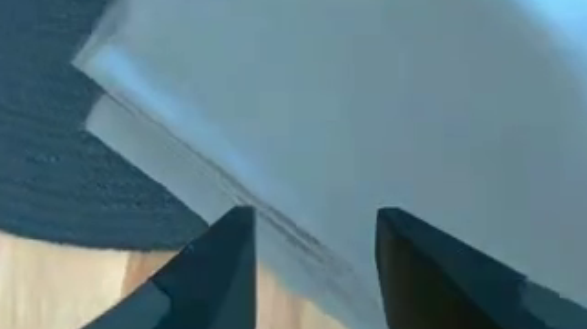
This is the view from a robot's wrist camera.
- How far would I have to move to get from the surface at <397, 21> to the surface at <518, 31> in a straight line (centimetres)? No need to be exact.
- Approx. 3 centimetres
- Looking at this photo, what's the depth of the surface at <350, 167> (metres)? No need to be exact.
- Approx. 0.18 metres
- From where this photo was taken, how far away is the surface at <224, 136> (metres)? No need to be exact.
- Approx. 0.18 metres
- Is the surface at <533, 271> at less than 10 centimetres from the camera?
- No
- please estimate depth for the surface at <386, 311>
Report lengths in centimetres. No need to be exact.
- Approx. 10 centimetres
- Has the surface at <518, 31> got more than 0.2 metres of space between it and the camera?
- No
